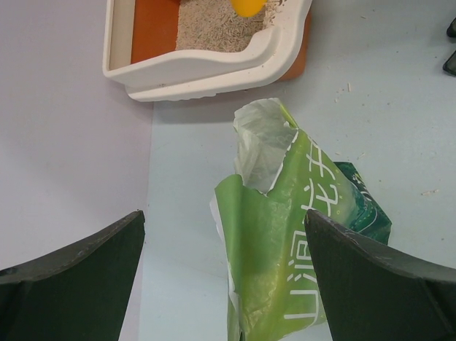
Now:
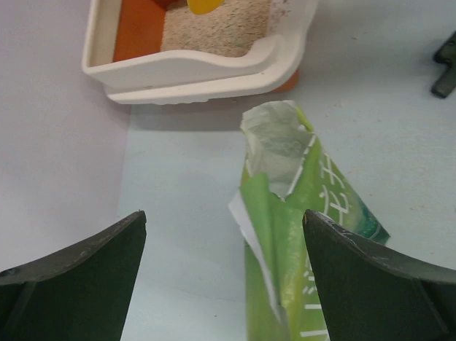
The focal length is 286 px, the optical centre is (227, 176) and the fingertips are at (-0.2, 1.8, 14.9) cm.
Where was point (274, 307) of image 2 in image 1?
[231, 296]
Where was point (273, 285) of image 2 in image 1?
[232, 277]
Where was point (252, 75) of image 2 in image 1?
[253, 68]
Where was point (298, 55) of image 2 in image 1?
[296, 44]
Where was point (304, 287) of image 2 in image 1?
[290, 275]
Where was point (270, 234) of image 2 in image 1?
[235, 232]
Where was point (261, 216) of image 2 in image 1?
[229, 217]
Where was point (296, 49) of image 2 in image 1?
[294, 39]
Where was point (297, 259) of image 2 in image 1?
[280, 249]
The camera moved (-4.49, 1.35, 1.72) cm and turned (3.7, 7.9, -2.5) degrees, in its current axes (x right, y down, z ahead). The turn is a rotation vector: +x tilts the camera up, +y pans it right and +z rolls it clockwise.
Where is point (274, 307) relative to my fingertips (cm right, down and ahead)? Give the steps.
In image 1: (231, 296)
Lens distortion: small
With the camera's turn undone = (231, 296) rotated by (-3.7, -7.9, 2.5) degrees = (185, 319)
Shift in x = 185 - 274 = -89 px
Pixels from centre = 185 - 227 = -42 px
Depth = (focal length × move right - pixels from centre × move ahead) / shift = (286 × (-4.49) - (-42) × 1.72) / (-89) = (-1284.14 - (-72.24)) / (-89) = -1211.9 / (-89) = 13.6 cm
Right of the camera = (x - centre x) × depth / focal length = (274 - 227) × 13.6 / 286 = 2.2 cm
Down from the camera = (y - centre y) × depth / focal length = (307 - 176) × 13.6 / 286 = 6.2 cm
From the fingertips = (right, down, depth) - fingertips = (2.2, 6.2, 13.6) - (-0.2, 1.8, 14.9) = (2.4, 4.4, -1.3) cm
Would closing now pinch that exact spot? no
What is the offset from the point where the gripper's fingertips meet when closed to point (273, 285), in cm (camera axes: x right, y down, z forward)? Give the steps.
In image 1: (232, 277)
Lens distortion: small
With the camera's turn undone = (232, 277) rotated by (-3.7, -7.9, 2.5) degrees = (187, 299)
Shift in x = 187 - 273 = -86 px
Pixels from centre = 187 - 227 = -40 px
Depth = (focal length × move right - pixels from centre × move ahead) / shift = (286 × (-4.49) - (-40) × 1.72) / (-86) = (-1284.14 - (-68.8)) / (-86) = -1215.34 / (-86) = 14.1 cm
Right of the camera = (x - centre x) × depth / focal length = (273 - 227) × 14.1 / 286 = 2.3 cm
Down from the camera = (y - centre y) × depth / focal length = (285 - 176) × 14.1 / 286 = 5.4 cm
From the fingertips = (right, down, depth) - fingertips = (2.3, 5.4, 14.1) - (-0.2, 1.8, 14.9) = (2.5, 3.6, -0.8) cm
Would closing now pinch that exact spot? maybe
